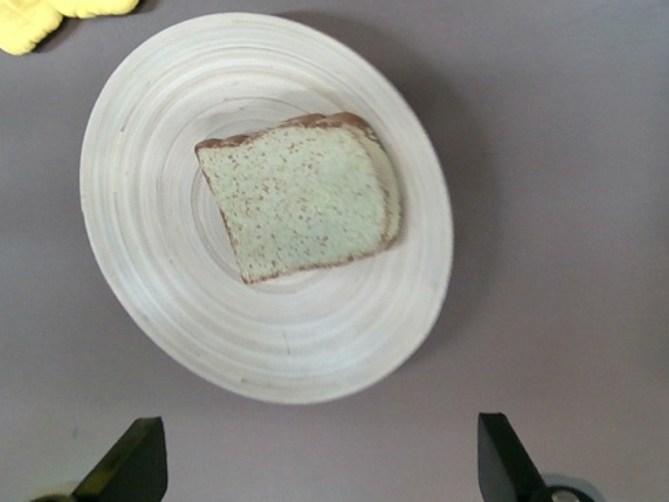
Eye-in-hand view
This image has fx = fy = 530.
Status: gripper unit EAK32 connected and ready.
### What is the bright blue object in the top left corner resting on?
The object in the top left corner is yellow, not blue, and it rests on the grey surface.

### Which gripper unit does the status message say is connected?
EAK32

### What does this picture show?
Sliced bread sits on a round, pale plate on a grey surface, with a yellow object at the top left corner and two dark gripper fingers at the bottom edge.

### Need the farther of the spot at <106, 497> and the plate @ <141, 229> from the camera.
the plate @ <141, 229>

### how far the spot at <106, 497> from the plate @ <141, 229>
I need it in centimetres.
about 35 centimetres

